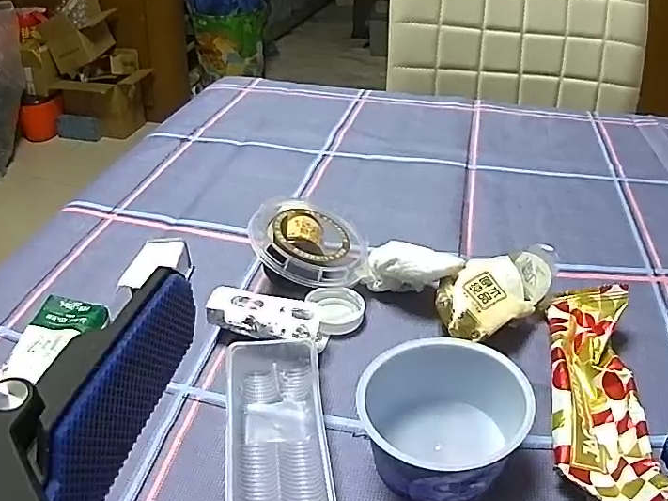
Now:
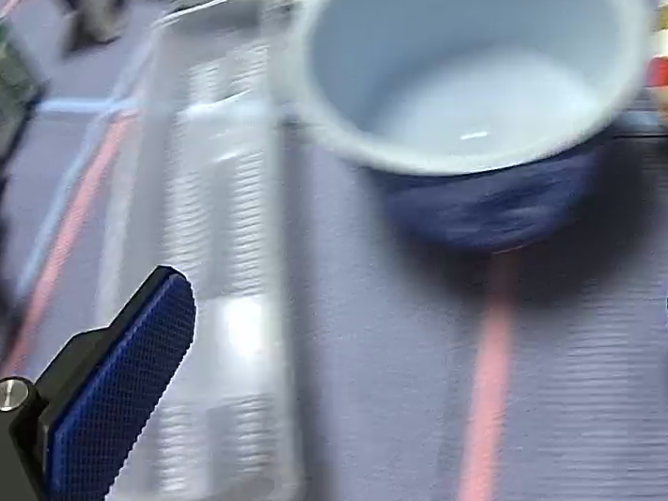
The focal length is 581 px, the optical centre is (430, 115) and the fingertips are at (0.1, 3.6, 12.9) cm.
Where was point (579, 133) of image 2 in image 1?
[500, 455]
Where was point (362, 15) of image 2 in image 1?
[386, 381]
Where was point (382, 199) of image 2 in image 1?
[386, 475]
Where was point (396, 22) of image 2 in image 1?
[399, 384]
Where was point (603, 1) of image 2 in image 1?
[518, 388]
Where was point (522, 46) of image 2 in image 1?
[467, 403]
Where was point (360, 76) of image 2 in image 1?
[380, 410]
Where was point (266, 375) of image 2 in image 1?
out of view
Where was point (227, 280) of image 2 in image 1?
out of view
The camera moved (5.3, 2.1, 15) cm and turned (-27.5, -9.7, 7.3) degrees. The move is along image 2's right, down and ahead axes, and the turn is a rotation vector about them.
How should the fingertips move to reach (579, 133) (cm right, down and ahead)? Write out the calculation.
Same point in image 1: (500, 455)
Lens distortion: too large to triangulate
Depth ≈ 11.4 cm
Right of the camera = (x − centre x) × depth / focal length = (579 − 430) × 11.4 / 581 = 2.9 cm
Down from the camera = (y − centre y) × depth / focal length = (133 − 115) × 11.4 / 581 = 0.4 cm
From the fingertips = (right, down, depth) − fingertips = (2.9, 0.4, 11.4) − (0.1, 3.6, 12.9) = (2.8, -3.2, -1.5) cm
If I closed now, would that point be between the fingertips? no
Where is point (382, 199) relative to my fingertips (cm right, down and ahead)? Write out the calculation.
Same point in image 1: (386, 475)
Lens distortion: significant, but it mostly cancels in the depth
Without the rotation = (386, 475) rotated by (27.5, 9.7, -7.3) degrees = (509, 156)
Disparity in x = 509 − 382 = 127 px
Pixels from centre = 509 − 430 = 79 px
Depth = (focal length × move right − pixels from centre × move ahead) / disparity = (581 × 5.3 − 79 × 15) / 127 = (3079.3 − 1185) / 127 = 1894.3 / 127 = 14.9 cm
Right of the camera = (x − centre x) × depth / focal length = (382 − 430) × 14.9 / 581 = -1.2 cm
Down from the camera = (y − centre y) × depth / focal length = (199 − 115) × 14.9 / 581 = 2.2 cm
From the fingertips = (right, down, depth) − fingertips = (-1.2, 2.2, 14.9) − (0.1, 3.6, 12.9) = (-1.3, -1.4, 2.0) cm
If I closed now, would that point be between the fingertips? no
